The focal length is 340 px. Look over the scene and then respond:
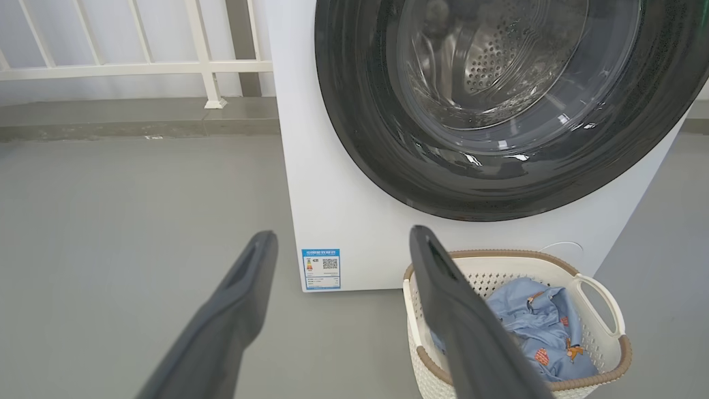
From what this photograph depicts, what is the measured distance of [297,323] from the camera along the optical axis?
1.977 ft

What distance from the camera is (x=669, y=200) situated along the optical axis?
3.000ft

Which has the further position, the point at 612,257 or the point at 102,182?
the point at 102,182

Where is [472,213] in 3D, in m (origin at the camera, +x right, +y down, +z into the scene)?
(0.172, 0.020, 0.496)

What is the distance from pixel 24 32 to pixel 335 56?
132.6 cm

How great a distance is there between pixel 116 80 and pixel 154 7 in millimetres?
348

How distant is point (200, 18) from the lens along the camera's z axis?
1.002 meters

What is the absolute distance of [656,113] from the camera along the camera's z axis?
0.409m

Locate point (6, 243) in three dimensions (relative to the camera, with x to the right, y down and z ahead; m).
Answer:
(-0.804, 0.103, 0.746)

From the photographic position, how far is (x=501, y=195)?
1.568 feet

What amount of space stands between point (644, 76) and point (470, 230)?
0.311 metres

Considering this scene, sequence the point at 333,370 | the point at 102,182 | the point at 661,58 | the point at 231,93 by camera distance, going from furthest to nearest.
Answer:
the point at 231,93
the point at 102,182
the point at 333,370
the point at 661,58

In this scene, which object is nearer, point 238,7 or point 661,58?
point 661,58

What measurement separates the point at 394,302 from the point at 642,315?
1.504 ft

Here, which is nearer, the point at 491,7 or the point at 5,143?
the point at 491,7

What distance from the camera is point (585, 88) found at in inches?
17.59

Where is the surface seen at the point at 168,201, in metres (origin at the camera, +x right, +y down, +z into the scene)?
(-0.487, 0.006, 0.877)

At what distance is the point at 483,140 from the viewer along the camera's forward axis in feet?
1.604

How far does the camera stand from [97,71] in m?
1.119

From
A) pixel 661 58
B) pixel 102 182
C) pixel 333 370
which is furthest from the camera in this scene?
pixel 102 182

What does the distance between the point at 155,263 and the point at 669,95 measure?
0.904 meters

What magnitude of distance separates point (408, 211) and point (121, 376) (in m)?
0.510

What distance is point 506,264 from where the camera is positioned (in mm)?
576
